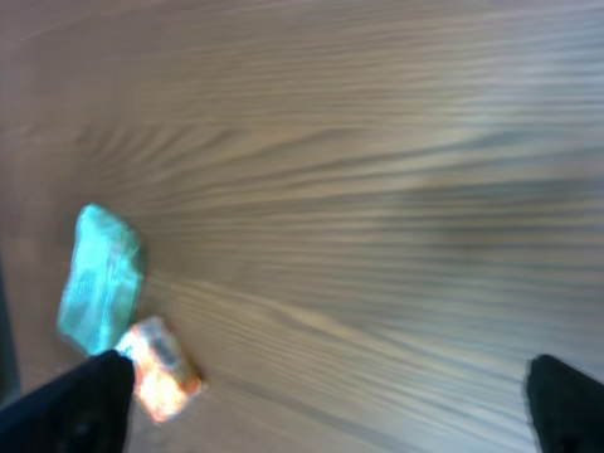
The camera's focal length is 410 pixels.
Suppose the left side of the image were blacked out. Would the orange packet located at [167, 378] be hidden?
A) yes
B) no
A
If you stood where the camera is, facing the same way, which way, right or left, would you turn your head to look straight at the teal packet located at [106, 278]?
A) right
B) left
B
Scanning the photo from top to bottom, which of the orange packet located at [167, 378] or the teal packet located at [106, 278] would you reach last?
A) the teal packet
B) the orange packet
B
Turning the image 90 degrees clockwise, in which half would the teal packet located at [106, 278] land, bottom or top?
A) top
B) bottom
A
